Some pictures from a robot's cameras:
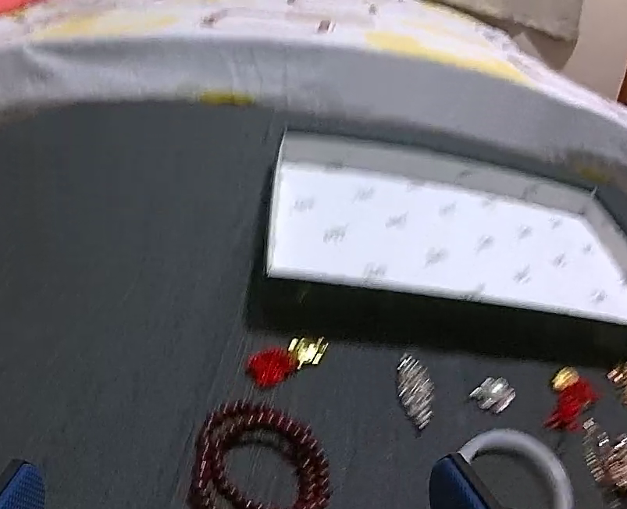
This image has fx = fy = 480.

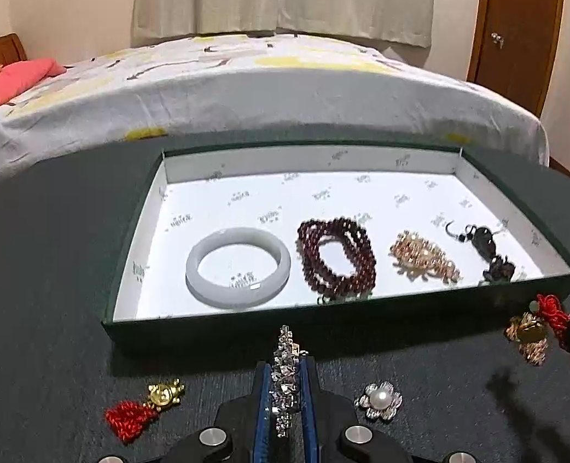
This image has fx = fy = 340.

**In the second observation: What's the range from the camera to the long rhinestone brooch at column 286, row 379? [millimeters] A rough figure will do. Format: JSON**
{"value_mm": 114}

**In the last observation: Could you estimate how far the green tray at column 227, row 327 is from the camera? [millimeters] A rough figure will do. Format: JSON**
{"value_mm": 153}

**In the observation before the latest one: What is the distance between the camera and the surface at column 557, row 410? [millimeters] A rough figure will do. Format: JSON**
{"value_mm": 243}

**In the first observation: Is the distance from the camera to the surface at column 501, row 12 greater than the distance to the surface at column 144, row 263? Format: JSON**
{"value": true}

